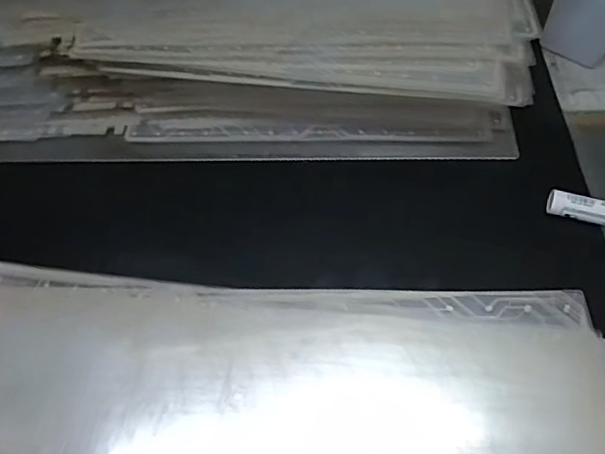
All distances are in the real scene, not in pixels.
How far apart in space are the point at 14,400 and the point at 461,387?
240 millimetres

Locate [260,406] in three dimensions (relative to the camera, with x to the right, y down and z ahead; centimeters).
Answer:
(-2.1, 9.4, 29.1)

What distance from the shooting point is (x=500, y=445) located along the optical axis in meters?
0.27

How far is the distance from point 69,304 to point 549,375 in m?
0.28

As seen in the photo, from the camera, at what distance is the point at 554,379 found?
281mm

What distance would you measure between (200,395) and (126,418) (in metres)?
0.04

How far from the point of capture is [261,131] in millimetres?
408

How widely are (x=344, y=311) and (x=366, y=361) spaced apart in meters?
0.03

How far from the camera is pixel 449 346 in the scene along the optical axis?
0.975 ft

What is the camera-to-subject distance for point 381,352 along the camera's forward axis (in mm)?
299

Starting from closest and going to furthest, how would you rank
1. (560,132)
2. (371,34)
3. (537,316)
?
1. (537,316)
2. (371,34)
3. (560,132)

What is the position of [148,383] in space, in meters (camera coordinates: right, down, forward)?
(-0.082, 0.084, 0.302)

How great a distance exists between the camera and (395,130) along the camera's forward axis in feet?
1.30

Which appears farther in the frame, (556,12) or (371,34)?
(556,12)

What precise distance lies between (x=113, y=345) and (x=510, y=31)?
31.0cm

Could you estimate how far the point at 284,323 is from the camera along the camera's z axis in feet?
1.03

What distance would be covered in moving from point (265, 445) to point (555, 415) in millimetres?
150

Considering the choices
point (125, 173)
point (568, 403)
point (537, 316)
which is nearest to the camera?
point (568, 403)

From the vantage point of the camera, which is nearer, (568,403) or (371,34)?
(568,403)

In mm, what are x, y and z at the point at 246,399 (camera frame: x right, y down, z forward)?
(-29, 92, 294)

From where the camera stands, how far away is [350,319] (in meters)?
0.31

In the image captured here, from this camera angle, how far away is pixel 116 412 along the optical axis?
0.970 feet

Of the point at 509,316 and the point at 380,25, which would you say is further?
the point at 380,25
